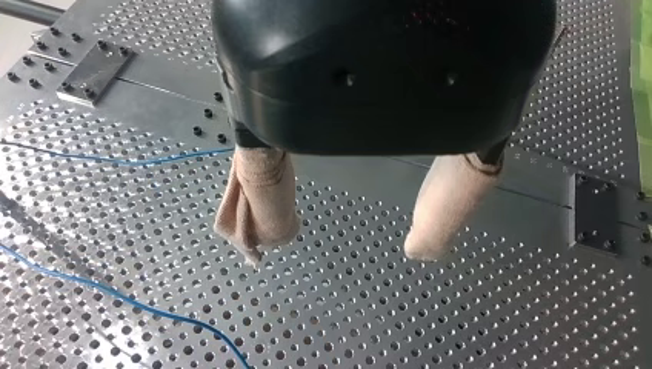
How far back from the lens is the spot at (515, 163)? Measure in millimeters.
573 mm
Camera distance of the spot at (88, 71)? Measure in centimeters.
58.1 cm
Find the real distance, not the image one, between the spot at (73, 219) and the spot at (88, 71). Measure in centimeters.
20.8 cm
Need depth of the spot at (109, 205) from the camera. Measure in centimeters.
49.2 cm
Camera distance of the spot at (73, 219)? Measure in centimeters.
48.1 cm
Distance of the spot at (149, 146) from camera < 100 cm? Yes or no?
yes
